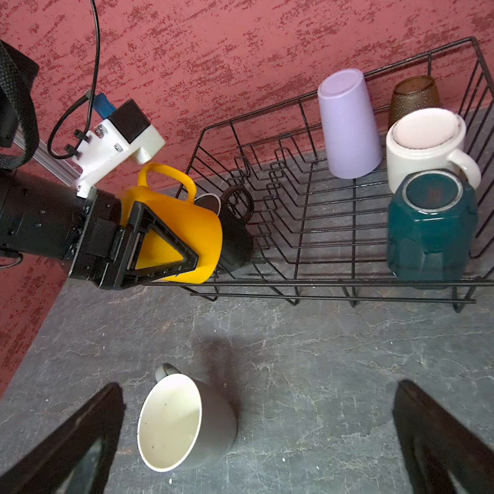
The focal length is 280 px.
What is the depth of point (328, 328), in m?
0.367
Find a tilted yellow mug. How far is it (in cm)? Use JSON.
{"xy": [193, 239], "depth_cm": 27.5}
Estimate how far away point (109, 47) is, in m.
0.495
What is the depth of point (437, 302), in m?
0.327
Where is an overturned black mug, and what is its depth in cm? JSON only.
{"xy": [236, 249], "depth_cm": 42.9}
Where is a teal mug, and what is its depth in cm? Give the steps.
Position in the image: (428, 226)
Edges: (431, 281), (433, 169)
Size in the image = √((433 - 431)² + (281 - 169)²) = 112 px
True size ≈ 10.8 cm
Depth = focal length × true size / size in the image = 280 × 10.8 / 112 = 27.0 cm
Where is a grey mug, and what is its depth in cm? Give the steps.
Position in the image: (184, 423)
Edges: (141, 409), (233, 444)
Size in the image = √((233 - 141)² + (444 - 409)²) = 98 px
True size ≈ 11.2 cm
Depth = focal length × true size / size in the image = 280 × 11.2 / 98 = 32.0 cm
